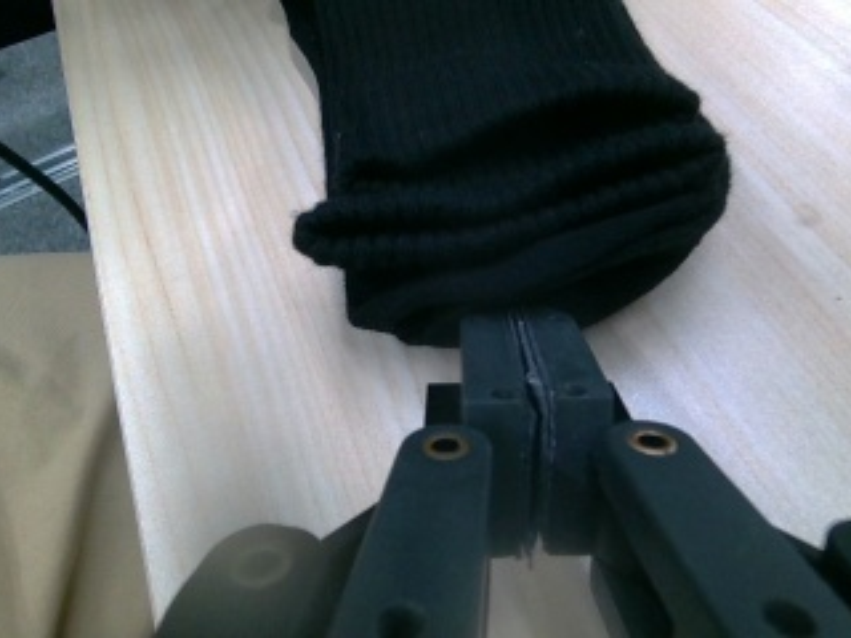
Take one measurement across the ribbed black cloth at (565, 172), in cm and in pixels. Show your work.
True size ≈ 7.4 cm
Opposite edges: (328, 172), (727, 172)
Size in pixels = 727 − 328 = 399 px
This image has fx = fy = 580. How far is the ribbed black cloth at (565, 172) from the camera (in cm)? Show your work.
Distance from the camera = focal length × true size / size in pixels = 580 × 7.4 / 399 = 10.8 cm
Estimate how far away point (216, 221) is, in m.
0.150
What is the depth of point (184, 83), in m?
0.179
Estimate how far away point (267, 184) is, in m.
0.154
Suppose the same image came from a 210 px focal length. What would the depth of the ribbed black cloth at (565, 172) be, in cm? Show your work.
Distance from the camera = focal length × true size / size in pixels = 210 × 7.4 / 399 = 3.9 cm
